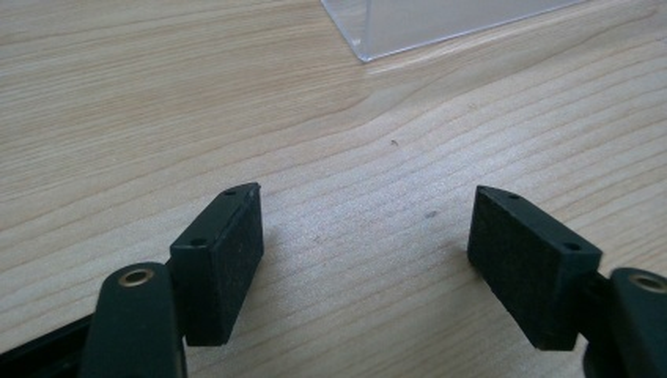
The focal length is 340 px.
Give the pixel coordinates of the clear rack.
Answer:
(409, 27)

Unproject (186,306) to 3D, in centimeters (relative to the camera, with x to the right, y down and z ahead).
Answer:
(-3.2, 2.5, 7.3)

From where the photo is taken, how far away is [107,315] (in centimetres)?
5.6

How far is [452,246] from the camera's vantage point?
15.1cm

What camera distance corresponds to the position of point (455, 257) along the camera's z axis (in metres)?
0.148

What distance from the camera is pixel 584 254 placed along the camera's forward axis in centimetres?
7.4

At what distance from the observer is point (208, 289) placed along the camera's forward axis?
72 mm

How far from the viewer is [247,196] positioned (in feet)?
0.308

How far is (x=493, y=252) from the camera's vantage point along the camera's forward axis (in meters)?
0.106

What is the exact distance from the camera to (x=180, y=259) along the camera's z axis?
0.070m

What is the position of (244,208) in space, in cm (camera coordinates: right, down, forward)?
(-2.3, 0.5, 8.8)

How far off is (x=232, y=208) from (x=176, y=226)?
0.222 ft

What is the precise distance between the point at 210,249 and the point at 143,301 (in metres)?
0.015
